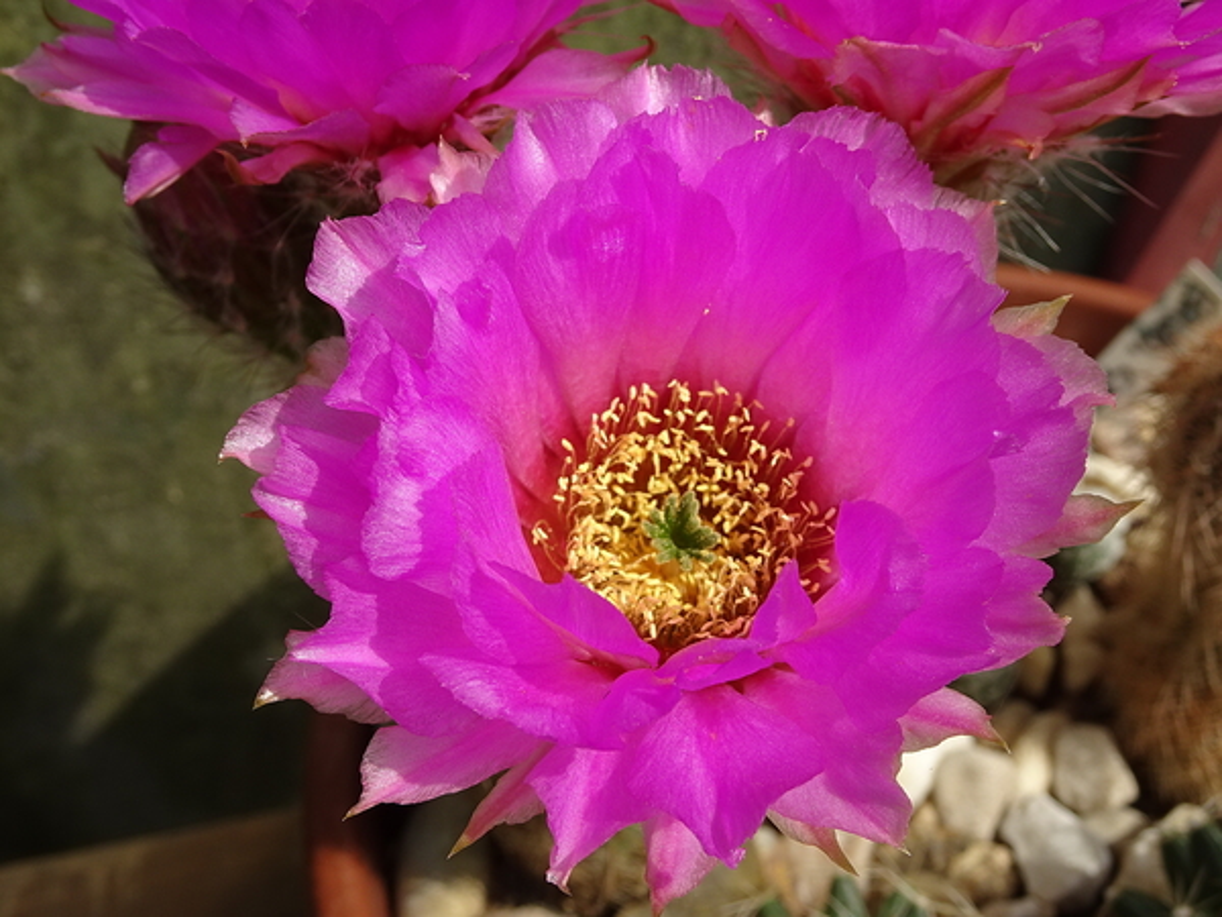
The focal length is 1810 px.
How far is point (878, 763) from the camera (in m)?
0.146
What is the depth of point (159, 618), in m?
0.309
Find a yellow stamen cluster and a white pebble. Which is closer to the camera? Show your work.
Yellow stamen cluster: at (667, 479), depth ≈ 19.1 cm
White pebble: at (974, 791), depth ≈ 22.8 cm
Depths: 19.1 < 22.8
Answer: yellow stamen cluster
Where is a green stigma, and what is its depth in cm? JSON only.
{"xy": [681, 532], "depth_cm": 17.8}
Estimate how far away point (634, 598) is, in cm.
18.4
